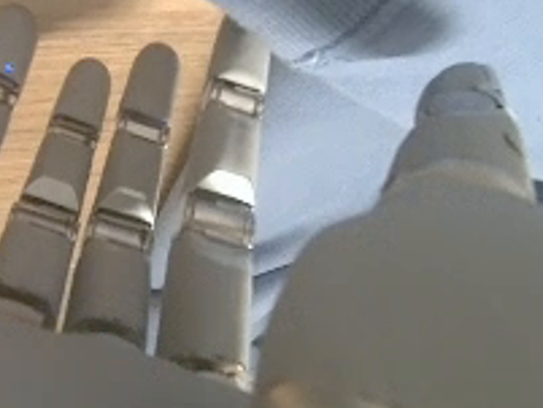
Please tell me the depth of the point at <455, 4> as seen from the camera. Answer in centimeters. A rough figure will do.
15 centimeters.

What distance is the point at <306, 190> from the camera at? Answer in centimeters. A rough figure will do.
33 centimeters.

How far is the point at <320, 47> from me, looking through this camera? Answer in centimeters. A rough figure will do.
15 centimeters.

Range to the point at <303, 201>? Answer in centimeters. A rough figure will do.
35 centimeters.

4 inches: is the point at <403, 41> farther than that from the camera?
Yes.

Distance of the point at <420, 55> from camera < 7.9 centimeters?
No.

